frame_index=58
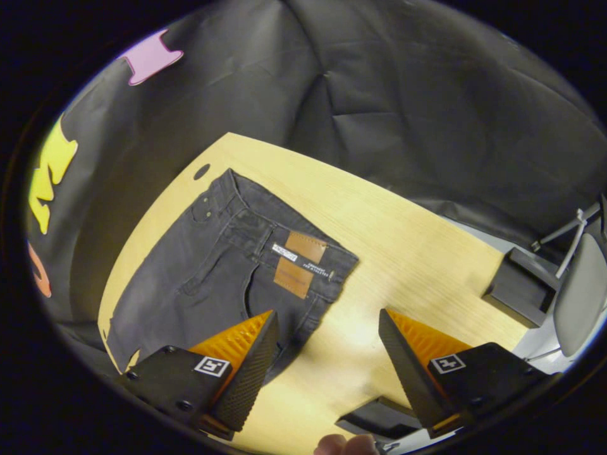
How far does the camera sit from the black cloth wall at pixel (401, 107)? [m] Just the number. 0.552
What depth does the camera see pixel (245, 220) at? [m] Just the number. 0.256
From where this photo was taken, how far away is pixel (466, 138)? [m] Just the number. 0.479
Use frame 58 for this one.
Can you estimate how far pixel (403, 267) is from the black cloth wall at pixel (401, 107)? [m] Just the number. 0.715
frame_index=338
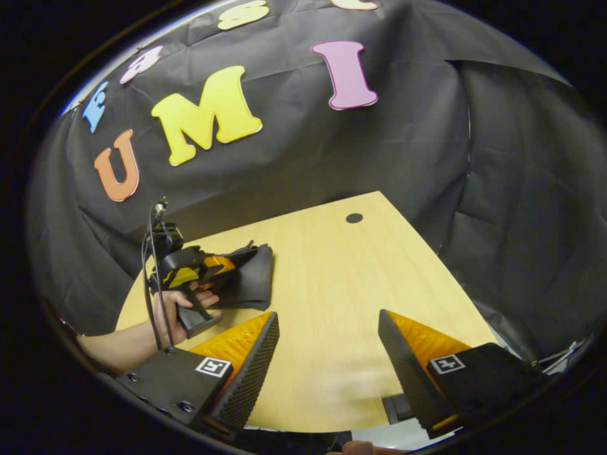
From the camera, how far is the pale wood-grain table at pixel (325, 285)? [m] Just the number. 0.441
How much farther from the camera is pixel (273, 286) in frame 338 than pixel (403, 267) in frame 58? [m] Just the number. 0.324
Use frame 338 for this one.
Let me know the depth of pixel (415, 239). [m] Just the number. 0.481
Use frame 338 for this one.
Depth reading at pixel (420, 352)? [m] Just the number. 0.077
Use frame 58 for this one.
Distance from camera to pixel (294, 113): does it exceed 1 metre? No.
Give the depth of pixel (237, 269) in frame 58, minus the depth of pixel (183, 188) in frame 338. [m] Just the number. -0.394
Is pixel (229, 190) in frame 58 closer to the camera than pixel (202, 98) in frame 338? Yes.
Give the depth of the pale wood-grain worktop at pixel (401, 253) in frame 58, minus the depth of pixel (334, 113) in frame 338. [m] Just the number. -0.361
